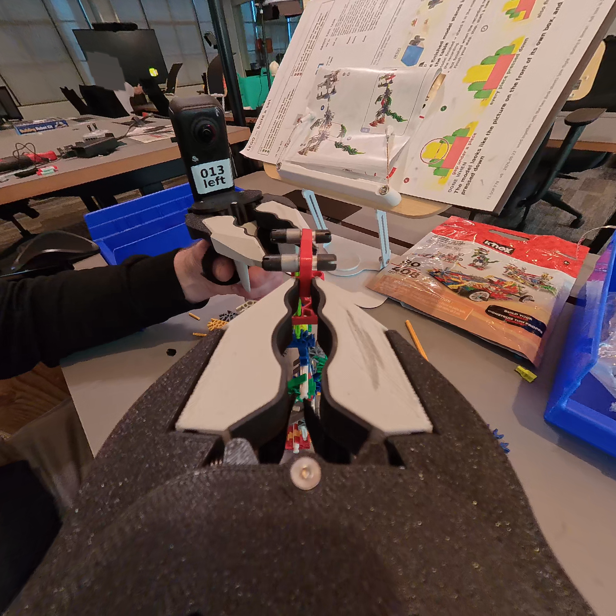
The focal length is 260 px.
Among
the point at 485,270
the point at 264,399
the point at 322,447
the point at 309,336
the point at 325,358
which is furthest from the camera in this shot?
the point at 485,270

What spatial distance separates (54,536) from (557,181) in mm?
3736

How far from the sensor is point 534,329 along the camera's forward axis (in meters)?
0.341

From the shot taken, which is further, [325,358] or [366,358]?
[325,358]

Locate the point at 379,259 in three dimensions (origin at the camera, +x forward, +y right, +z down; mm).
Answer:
(473, 130, -88)

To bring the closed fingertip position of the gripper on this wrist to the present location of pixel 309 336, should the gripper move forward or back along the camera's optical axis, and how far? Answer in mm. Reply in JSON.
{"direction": "forward", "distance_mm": 55}

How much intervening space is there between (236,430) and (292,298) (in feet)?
0.221

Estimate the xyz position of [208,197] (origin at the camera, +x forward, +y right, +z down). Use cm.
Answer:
(27.4, -10.5, -11.7)

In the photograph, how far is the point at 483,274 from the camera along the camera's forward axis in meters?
0.444

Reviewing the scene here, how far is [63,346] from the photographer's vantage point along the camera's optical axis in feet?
1.182

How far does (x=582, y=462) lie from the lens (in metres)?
0.245

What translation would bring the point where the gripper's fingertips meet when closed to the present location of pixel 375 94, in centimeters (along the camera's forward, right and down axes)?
(18.7, 8.8, -26.6)

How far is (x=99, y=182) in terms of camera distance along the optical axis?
709mm

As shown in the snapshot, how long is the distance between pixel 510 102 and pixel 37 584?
16.42 inches

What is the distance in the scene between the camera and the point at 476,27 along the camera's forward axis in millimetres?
290

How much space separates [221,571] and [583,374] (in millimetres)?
299

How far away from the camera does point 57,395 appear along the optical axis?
2.479ft

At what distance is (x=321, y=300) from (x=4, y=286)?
458mm

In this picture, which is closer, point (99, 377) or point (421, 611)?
point (421, 611)

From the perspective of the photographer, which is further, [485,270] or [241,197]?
[485,270]

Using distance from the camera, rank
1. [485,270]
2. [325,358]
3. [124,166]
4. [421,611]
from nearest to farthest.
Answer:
[421,611]
[325,358]
[485,270]
[124,166]

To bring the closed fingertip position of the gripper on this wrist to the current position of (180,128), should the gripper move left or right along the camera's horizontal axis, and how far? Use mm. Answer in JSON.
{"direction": "left", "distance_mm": 110}

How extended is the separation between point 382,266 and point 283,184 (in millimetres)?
561

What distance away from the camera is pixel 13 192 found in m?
0.592

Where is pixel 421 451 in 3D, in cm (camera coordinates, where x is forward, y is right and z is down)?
(5.9, 2.6, 3.3)

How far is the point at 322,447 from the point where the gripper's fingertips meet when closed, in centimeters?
18.6

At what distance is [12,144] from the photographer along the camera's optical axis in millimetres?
1051
